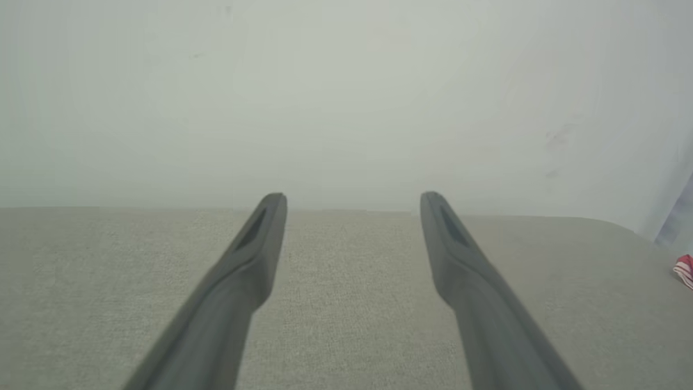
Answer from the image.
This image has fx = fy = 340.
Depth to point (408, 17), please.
Roughly 56.4cm
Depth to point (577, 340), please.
Roughly 30.9cm
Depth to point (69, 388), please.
Roughly 22.0cm
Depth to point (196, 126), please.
Roughly 58.3cm
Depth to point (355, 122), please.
Roughly 63.1cm
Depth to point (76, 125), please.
Roughly 55.1cm
